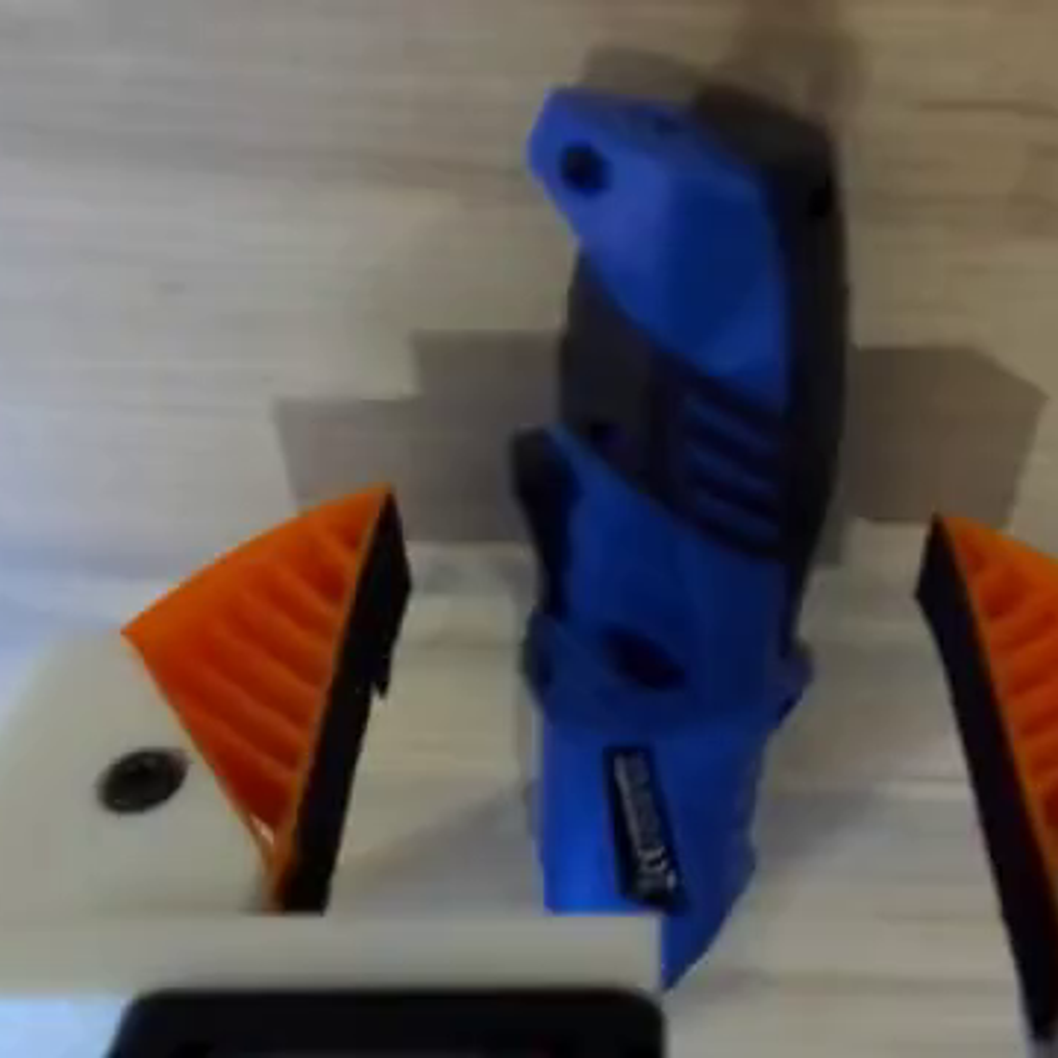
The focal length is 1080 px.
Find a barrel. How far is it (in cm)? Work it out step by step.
Location: (668, 530)
Opposite edges: (528, 520), (822, 539)
Apparent size = √((822 − 528)² + (539 − 520)²) = 295 px
Real size ≈ 5.2 cm
Distance = focal length × real size ÷ apparent size = 1080 × 5.2 ÷ 295 = 19.0 cm
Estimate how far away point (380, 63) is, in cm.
17.3
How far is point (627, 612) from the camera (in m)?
0.188
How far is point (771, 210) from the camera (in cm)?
15.3
